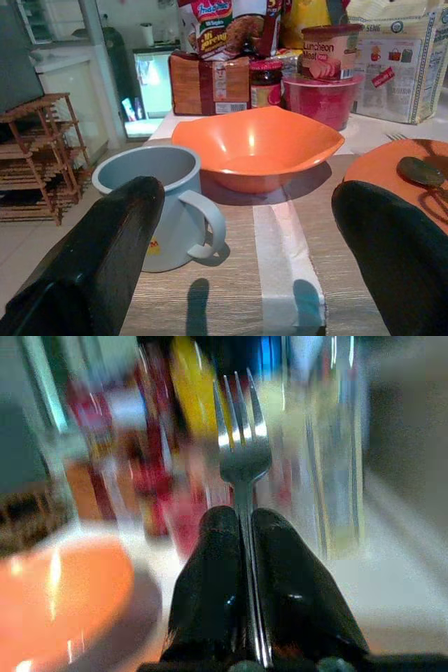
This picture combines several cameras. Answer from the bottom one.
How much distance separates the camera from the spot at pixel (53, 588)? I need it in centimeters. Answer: 31.0 centimeters
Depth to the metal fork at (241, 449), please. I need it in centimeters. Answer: 12.3 centimeters
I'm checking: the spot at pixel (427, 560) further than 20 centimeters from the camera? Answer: yes
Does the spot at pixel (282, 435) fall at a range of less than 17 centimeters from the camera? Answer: no
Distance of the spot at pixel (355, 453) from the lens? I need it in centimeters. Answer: 32.3 centimeters
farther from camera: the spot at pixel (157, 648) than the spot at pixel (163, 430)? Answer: no
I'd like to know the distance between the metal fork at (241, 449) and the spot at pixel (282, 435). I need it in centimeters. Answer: 21.4 centimeters
